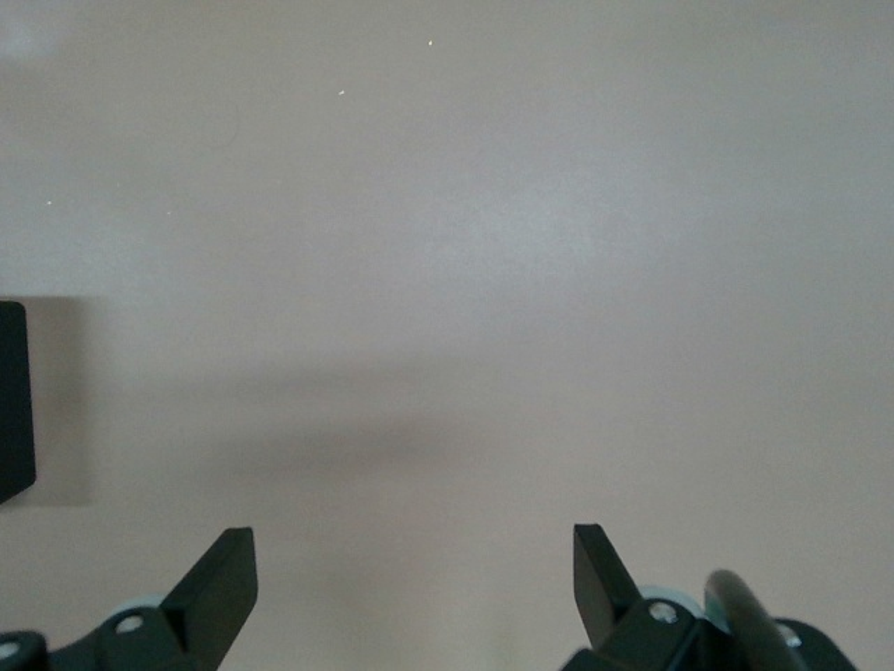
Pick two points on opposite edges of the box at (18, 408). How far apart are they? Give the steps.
Physical size ≈ 22.0 cm
Edges: (18, 302), (18, 494)
Size in pixels = 494 − 302 = 192 px
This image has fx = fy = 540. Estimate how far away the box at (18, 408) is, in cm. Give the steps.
Distance from the camera = focal length × physical size ÷ size in pixels = 540 × 22.0 ÷ 192 = 61.9 cm
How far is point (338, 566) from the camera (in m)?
0.660
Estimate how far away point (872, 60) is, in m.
0.595
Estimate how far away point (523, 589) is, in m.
0.662
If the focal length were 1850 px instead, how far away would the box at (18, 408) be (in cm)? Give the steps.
Distance from the camera = focal length × physical size ÷ size in pixels = 1850 × 22.0 ÷ 192 = 212.0 cm
